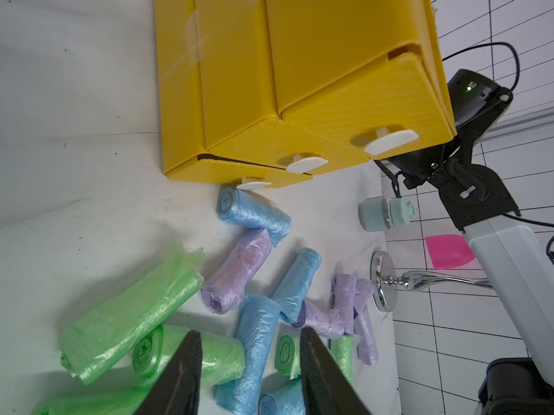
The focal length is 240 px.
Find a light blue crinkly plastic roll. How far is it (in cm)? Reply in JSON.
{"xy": [290, 293], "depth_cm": 32.9}
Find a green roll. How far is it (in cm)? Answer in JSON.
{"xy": [103, 335], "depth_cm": 16.6}
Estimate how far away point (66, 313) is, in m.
0.179
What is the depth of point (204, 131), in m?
0.183
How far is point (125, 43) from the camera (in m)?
0.243
